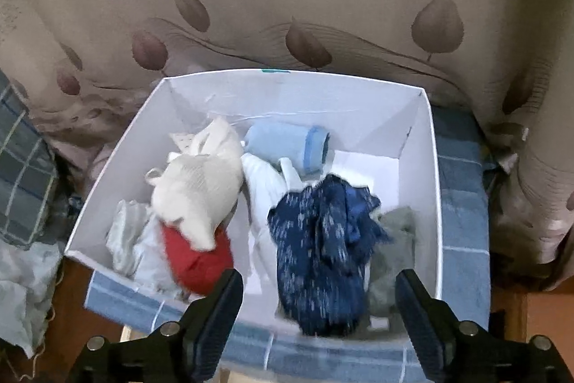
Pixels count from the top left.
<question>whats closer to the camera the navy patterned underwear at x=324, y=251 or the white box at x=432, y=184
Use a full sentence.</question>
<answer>The navy patterned underwear at x=324, y=251 and the white box at x=432, y=184 differ in depth, and the closer of them is the navy patterned underwear.</answer>
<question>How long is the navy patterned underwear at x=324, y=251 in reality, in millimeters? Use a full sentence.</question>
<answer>The overall length of the navy patterned underwear at x=324, y=251 works out to 92 millimeters.</answer>
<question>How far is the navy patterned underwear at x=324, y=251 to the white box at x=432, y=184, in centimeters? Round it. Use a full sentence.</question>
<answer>In the real scene, the navy patterned underwear at x=324, y=251 and the white box at x=432, y=184 are separated by 10 centimeters, point to point.</answer>
